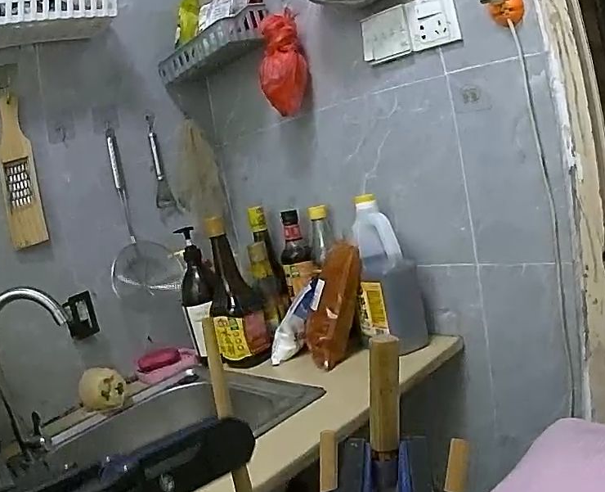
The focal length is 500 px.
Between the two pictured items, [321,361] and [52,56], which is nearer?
[321,361]

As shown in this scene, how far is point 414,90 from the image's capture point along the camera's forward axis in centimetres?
74.8

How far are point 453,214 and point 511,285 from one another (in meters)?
0.140

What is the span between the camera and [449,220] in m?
0.757

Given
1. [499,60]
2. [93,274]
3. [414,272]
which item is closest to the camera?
[499,60]

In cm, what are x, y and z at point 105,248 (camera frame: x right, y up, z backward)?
(-38.3, 0.6, -93.1)

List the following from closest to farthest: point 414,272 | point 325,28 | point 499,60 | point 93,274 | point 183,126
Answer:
point 499,60 < point 414,272 < point 325,28 < point 93,274 < point 183,126

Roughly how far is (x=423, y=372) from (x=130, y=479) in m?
0.628

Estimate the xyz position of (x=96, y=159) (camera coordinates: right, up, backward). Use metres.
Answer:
(-0.407, 0.181, -0.932)

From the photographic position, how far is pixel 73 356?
859 mm

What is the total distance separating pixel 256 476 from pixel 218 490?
4.5cm

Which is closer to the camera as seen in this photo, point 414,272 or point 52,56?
point 414,272

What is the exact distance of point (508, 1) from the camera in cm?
59.4

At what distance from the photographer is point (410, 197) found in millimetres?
798

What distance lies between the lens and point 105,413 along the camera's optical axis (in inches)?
31.59

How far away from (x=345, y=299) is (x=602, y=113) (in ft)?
1.572

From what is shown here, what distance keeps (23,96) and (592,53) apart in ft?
3.133

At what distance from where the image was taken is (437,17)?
26.92 inches

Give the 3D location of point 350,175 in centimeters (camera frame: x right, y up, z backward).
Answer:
(8.1, 12.3, -87.4)

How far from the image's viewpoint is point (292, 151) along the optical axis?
96.1cm

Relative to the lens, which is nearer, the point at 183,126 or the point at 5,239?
the point at 5,239

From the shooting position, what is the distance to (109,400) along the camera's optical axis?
79.2 centimetres

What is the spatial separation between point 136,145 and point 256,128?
248mm
